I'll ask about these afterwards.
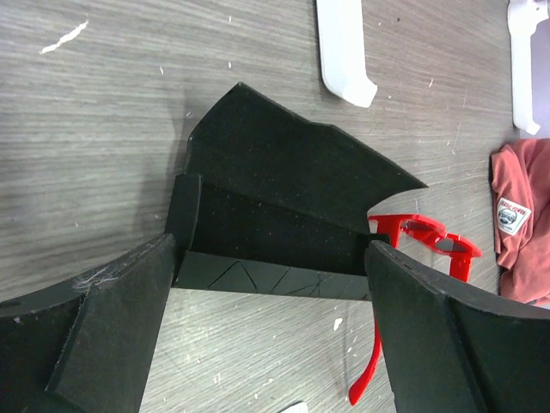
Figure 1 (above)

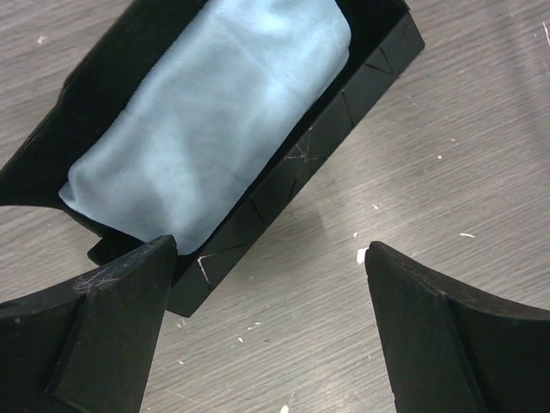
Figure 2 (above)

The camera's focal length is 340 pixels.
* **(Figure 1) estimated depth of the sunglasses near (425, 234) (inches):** 11.7
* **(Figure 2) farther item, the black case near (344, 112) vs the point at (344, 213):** point at (344, 213)
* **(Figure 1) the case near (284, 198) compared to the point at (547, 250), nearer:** case near (284, 198)
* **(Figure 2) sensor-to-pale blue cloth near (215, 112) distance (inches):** 5.9
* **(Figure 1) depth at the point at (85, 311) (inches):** 3.1
